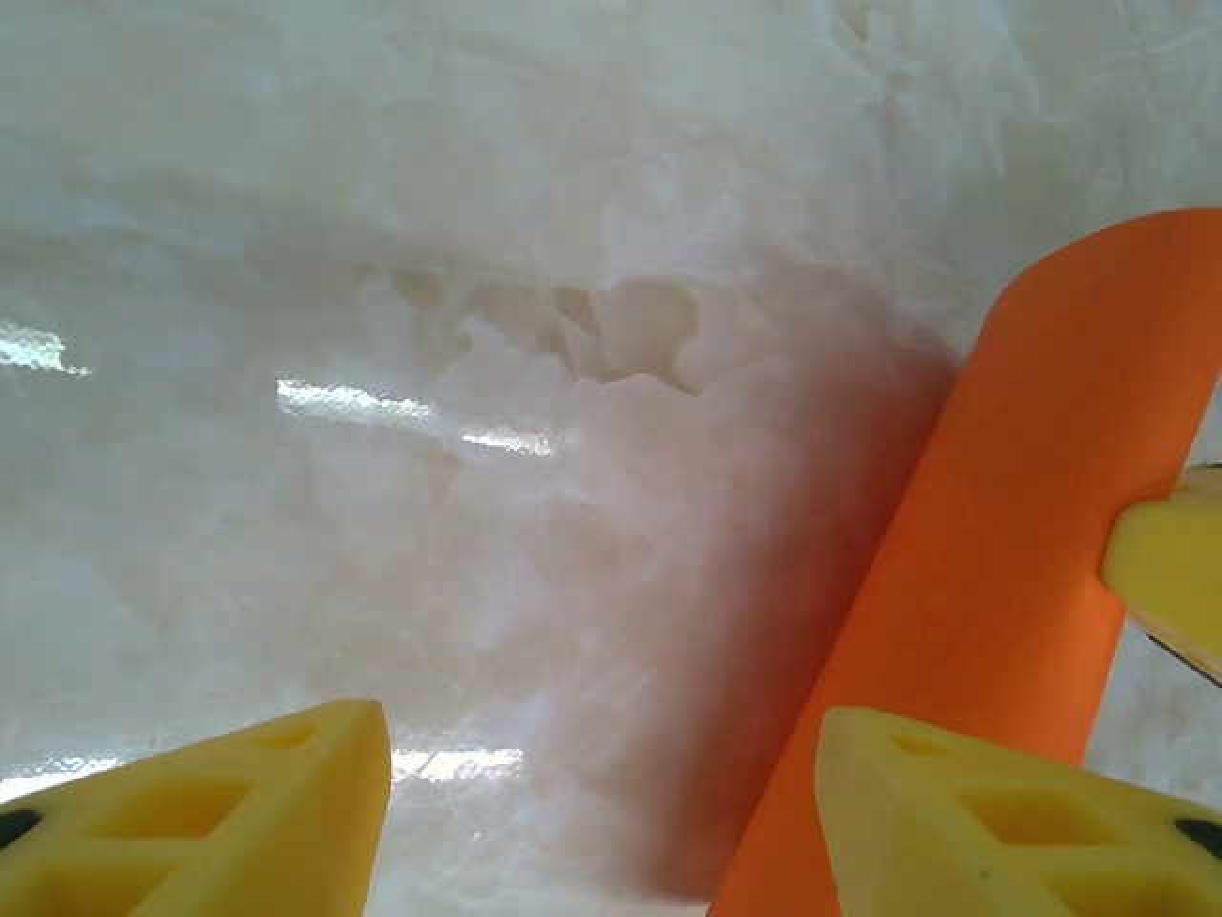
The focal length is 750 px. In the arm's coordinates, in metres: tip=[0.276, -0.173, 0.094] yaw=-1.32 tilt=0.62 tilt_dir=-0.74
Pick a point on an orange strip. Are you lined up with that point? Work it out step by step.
Orange strip: at (982, 629)
Going straight down, the gripper lands at: (411, 578)
Gap right in the picture ≈ 0.096 m
Gap up in the picture ≈ -0.006 m
Picture right, in the arm's axes = (cos(yaw), sin(yaw)) = (cos(-1.32), sin(-1.32)) = (0.248, -0.969)
Picture up, in the arm's axes = (-sin(yaw), cos(yaw)) = (0.969, 0.248)
Move = gap right * picture right + gap up * picture up = 0.096 * (0.248, -0.969) + (-0.006) * (0.969, 0.248) = (0.018, -0.095) m
Target = tip + move = (0.276, -0.173) + (0.018, -0.095) = (0.294, -0.268) m
Length of the move = sqrt(0.018^2 + (-0.095)^2) = 0.097 m
Lined up (within 0.02 m)? 0.097 >= 0.02, so no
